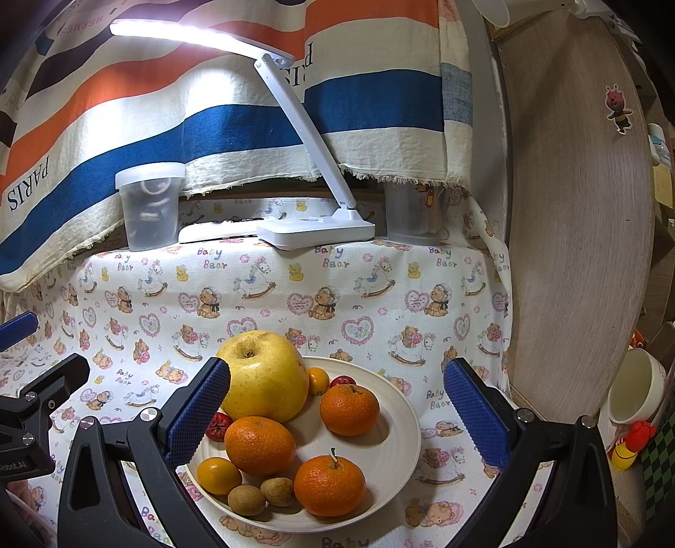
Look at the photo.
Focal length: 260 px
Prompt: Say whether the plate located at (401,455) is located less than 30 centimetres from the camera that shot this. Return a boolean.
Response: True

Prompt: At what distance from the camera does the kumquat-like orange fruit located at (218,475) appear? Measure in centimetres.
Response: 11.6 centimetres

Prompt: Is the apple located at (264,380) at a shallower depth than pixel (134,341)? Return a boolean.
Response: True

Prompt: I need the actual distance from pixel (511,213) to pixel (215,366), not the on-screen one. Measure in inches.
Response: 14.0 inches

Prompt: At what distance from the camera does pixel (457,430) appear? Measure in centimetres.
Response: 21.3 centimetres

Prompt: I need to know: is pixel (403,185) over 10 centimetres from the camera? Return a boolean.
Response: True

